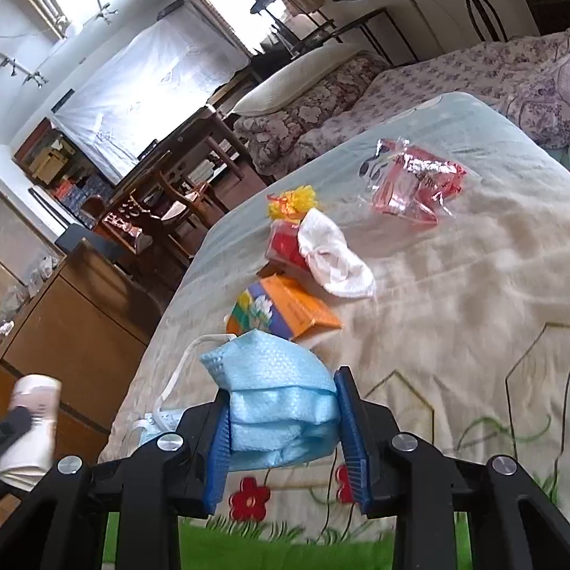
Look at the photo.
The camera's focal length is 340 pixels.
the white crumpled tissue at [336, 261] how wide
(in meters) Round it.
The white crumpled tissue at [336, 261] measures 0.03 m across.
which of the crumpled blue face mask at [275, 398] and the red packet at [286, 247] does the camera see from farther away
When the crumpled blue face mask at [275, 398] and the red packet at [286, 247] are compared by camera distance, the farther is the red packet.
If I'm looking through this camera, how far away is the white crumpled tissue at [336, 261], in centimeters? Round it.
Along the camera's viewing axis, the white crumpled tissue at [336, 261] is 23 cm out.
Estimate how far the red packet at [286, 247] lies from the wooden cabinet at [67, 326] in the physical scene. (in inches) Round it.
As the crow flies, the wooden cabinet at [67, 326] to the red packet at [286, 247] is 37 in.
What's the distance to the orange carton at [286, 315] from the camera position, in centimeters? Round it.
The orange carton at [286, 315] is at a depth of 21 cm.
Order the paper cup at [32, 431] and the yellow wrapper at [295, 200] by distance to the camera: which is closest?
Comparing the paper cup at [32, 431] with the yellow wrapper at [295, 200], the nearer to the camera is the paper cup.
